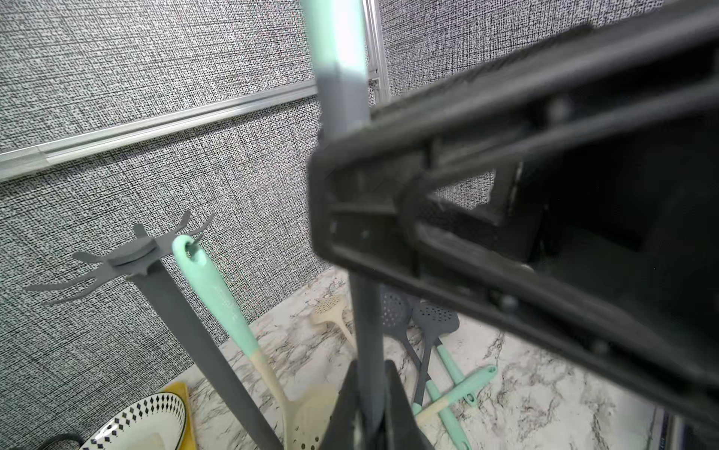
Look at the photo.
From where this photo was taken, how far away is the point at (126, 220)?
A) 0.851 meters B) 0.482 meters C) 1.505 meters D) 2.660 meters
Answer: B
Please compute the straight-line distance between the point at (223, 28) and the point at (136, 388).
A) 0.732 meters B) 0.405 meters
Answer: A
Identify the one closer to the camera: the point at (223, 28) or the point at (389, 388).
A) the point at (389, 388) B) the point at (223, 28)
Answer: A
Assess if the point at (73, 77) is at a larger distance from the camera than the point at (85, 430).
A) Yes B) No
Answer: B
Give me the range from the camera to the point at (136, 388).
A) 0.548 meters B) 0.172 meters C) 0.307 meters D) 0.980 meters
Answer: A
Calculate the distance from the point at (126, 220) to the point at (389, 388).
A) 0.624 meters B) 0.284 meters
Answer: A
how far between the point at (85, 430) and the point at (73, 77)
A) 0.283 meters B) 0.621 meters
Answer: B
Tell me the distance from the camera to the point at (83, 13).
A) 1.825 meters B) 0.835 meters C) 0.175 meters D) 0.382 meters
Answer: D
